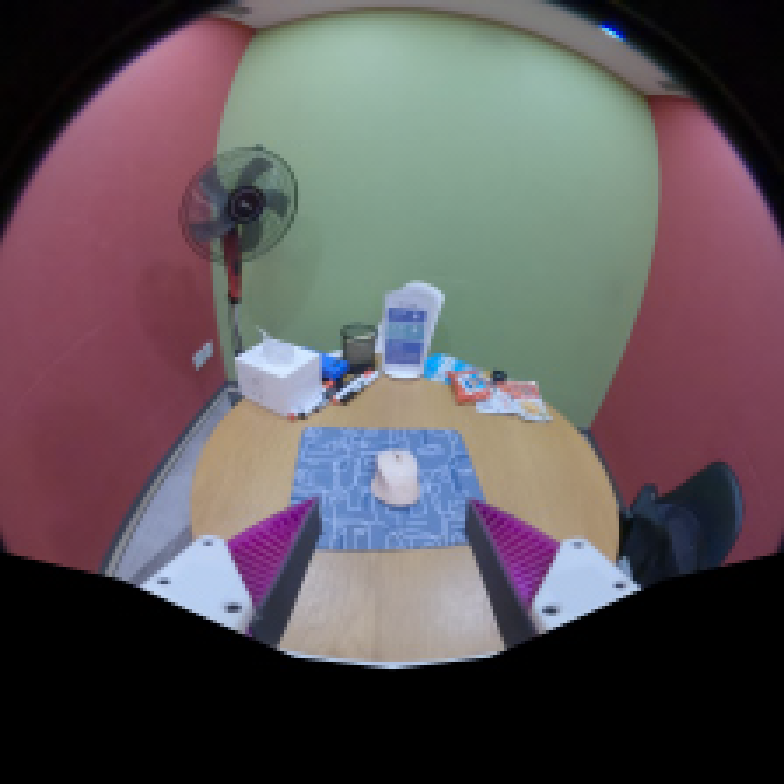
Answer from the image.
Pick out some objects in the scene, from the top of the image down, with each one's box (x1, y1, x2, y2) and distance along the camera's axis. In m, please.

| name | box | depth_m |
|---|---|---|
| black pedestal fan | [178, 144, 298, 354] | 0.764 |
| black mesh pen holder | [340, 322, 378, 374] | 0.697 |
| white tissue box | [234, 343, 322, 416] | 0.542 |
| white wall socket | [192, 343, 214, 371] | 1.504 |
| blue snack packet | [424, 354, 476, 385] | 0.808 |
| orange snack packet | [448, 371, 494, 402] | 0.693 |
| blue patterned mat | [290, 427, 483, 550] | 0.492 |
| white computer mouse | [371, 452, 420, 508] | 0.425 |

